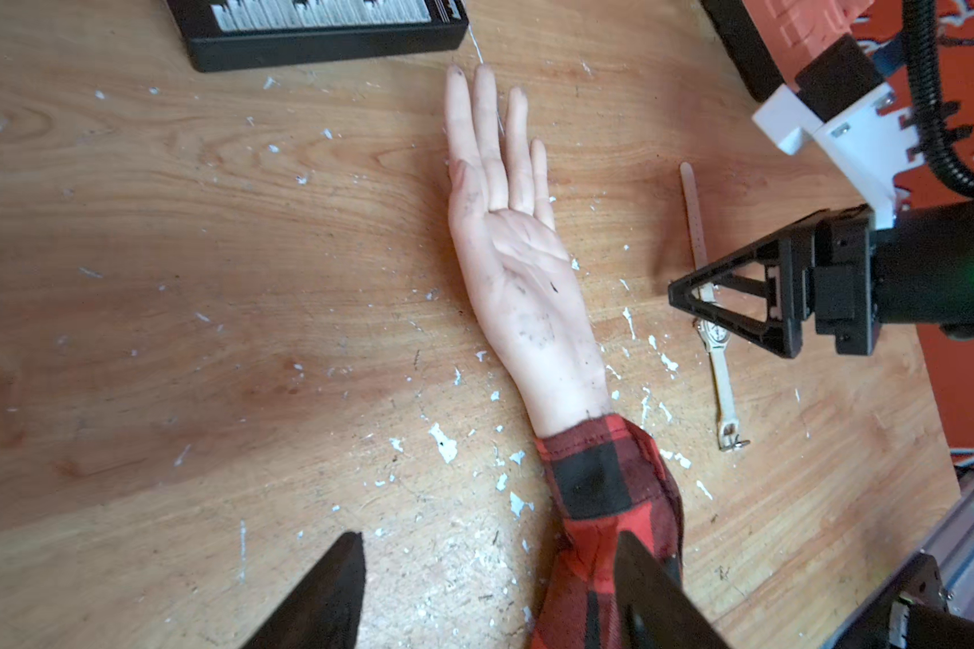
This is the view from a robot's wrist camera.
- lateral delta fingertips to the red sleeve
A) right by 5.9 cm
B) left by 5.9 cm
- A)
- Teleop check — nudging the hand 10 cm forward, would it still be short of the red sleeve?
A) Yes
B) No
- B)
